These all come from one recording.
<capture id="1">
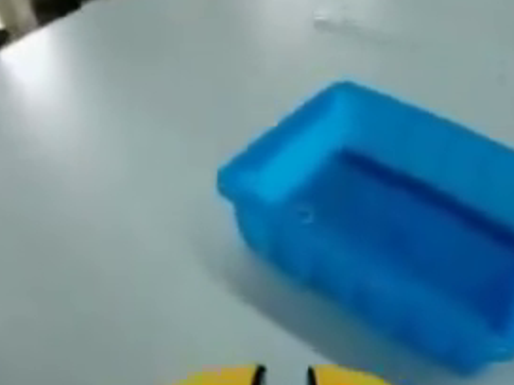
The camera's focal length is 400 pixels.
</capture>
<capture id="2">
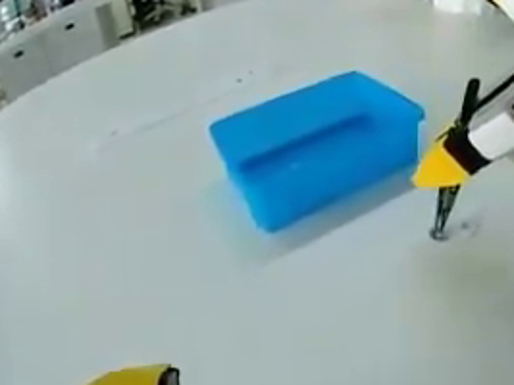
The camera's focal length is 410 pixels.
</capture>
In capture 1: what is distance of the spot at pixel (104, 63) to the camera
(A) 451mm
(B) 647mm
A
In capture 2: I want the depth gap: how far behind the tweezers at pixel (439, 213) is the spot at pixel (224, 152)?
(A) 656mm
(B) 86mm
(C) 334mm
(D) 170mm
B
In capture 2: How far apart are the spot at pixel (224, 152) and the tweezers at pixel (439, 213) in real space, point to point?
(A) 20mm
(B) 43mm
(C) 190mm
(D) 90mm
C
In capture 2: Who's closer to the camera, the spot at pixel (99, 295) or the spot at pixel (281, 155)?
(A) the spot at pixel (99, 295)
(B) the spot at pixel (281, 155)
A
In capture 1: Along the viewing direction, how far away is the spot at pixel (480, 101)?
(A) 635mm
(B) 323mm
B
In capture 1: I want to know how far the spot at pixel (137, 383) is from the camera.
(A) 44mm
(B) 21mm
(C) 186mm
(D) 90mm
C
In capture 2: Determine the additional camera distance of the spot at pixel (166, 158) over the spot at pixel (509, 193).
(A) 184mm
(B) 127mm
A
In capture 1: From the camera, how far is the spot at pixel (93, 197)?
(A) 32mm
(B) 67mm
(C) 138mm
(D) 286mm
D
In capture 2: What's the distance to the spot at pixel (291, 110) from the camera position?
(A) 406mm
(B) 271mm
A
